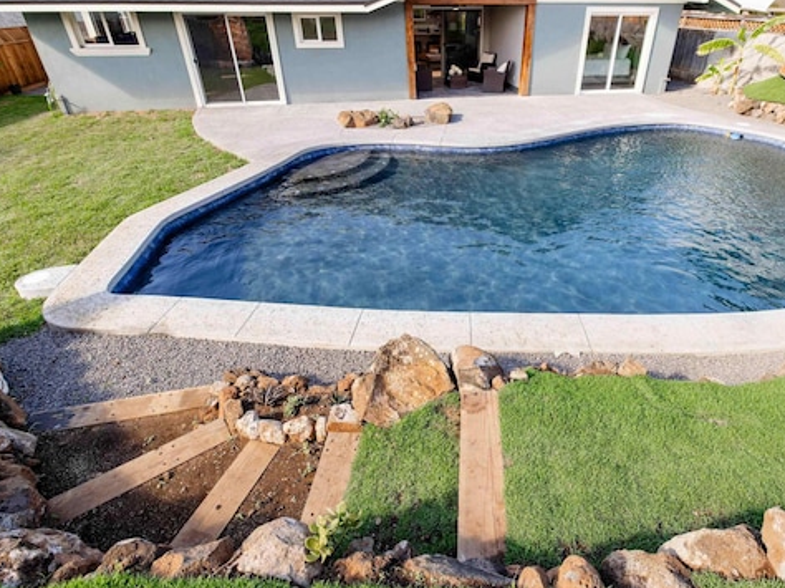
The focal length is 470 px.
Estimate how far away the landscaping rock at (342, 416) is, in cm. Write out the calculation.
Edge pixels: (326, 424), (361, 424)
Real size ≈ 29.7 cm
Size in the image = 361 − 326 = 35 px
Distance from the camera = focal length × real size ÷ size in the image = 470 × 29.7 ÷ 35 = 398.8 cm
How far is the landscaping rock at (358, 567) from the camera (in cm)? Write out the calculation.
Edge pixels: (334, 566), (382, 564)
Real size ≈ 26.4 cm
Size in the image = √((382 − 334)² + (566 − 564)²) = 48 px
Distance from the camera = focal length × real size ÷ size in the image = 470 × 26.4 ÷ 48 = 258.5 cm
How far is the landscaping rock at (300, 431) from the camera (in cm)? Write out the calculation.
Edge pixels: (282, 428), (314, 428)
Real size ≈ 27.2 cm
Size in the image = 314 − 282 = 32 px
Distance from the camera = focal length × real size ÷ size in the image = 470 × 27.2 ÷ 32 = 399.5 cm
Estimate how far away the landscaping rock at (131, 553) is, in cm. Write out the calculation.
Edge pixels: (101, 557), (159, 551)
Real size ≈ 31.4 cm
Size in the image = √((159 − 101)² + (557 − 551)²) = 58 px
Distance from the camera = focal length × real size ÷ size in the image = 470 × 31.4 ÷ 58 = 254.4 cm
